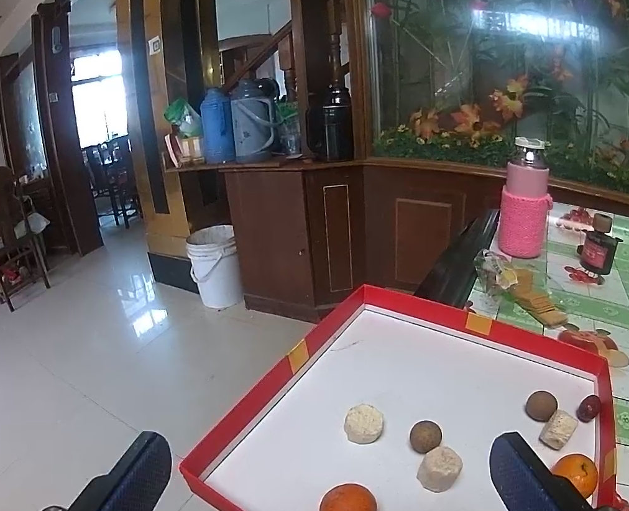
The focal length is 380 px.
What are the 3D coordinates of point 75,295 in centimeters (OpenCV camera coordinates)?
(-169.4, 21.2, 233.3)

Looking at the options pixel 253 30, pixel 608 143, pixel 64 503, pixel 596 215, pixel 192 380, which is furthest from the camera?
pixel 253 30

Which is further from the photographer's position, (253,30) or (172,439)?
(253,30)

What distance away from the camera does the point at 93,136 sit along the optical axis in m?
3.904

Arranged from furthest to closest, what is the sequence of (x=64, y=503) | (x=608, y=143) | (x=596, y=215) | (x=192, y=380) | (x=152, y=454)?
(x=192, y=380)
(x=608, y=143)
(x=64, y=503)
(x=596, y=215)
(x=152, y=454)

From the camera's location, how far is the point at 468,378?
296 millimetres

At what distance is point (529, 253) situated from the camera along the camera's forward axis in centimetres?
53.7

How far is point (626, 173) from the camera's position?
105.4cm

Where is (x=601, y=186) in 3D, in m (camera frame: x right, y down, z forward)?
(1.043, -0.309, 1.114)

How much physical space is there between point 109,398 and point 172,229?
41.32 inches

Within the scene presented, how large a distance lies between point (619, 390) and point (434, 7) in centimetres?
146.1

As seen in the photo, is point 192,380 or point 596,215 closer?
point 596,215

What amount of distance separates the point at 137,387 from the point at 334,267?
1000 millimetres

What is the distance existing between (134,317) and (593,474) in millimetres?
2158

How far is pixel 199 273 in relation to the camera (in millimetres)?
1930

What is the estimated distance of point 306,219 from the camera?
156.2 cm

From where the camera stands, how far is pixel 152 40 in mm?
1672

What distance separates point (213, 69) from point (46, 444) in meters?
2.023

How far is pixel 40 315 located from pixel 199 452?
261.8cm

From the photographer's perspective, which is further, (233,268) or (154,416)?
(233,268)

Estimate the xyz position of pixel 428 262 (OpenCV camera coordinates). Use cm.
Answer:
(46.9, 2.2, 154.0)

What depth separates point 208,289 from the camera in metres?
1.949

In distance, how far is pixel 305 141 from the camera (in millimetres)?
1545
